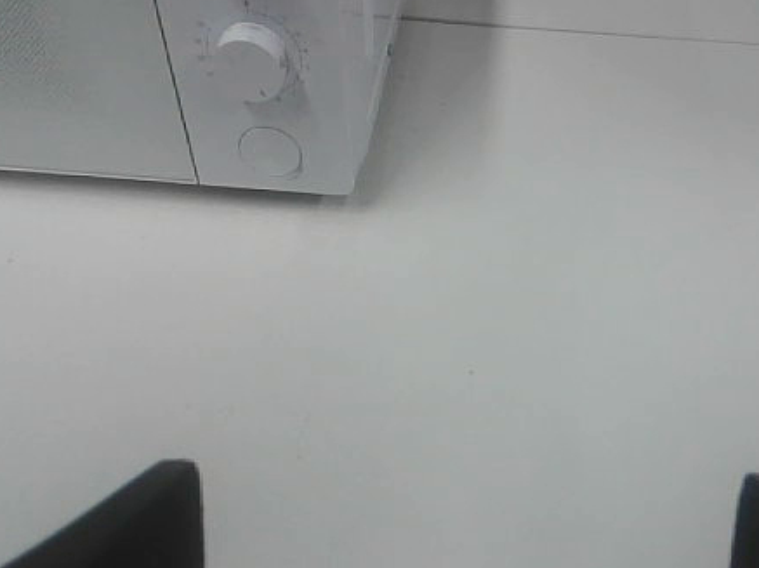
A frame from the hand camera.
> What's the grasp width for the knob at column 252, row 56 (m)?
roughly 0.035 metres
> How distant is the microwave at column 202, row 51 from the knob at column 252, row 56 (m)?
Looks like 0.035 metres.
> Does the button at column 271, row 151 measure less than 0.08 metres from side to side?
yes
